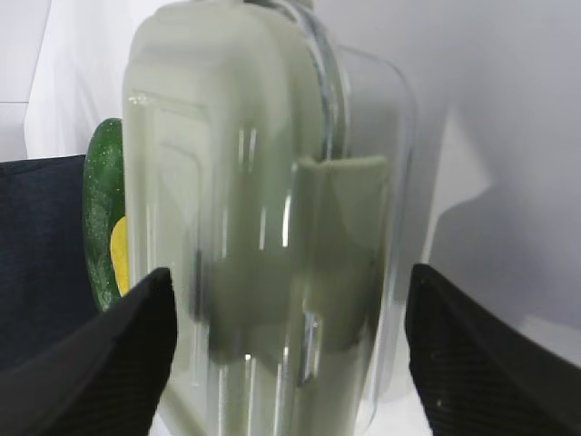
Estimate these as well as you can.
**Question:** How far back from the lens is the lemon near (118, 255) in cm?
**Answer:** 25.1 cm

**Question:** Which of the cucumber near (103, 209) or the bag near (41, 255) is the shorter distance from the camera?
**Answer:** the cucumber

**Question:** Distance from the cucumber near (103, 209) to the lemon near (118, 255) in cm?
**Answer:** 6.4 cm

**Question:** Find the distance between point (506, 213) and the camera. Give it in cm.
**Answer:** 10.9 cm

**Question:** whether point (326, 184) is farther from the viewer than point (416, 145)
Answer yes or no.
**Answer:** no

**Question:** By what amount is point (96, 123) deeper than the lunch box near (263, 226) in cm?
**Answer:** 32.7 cm

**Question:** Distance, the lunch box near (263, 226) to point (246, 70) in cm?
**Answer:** 3.1 cm

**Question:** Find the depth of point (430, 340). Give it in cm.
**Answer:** 10.0 cm

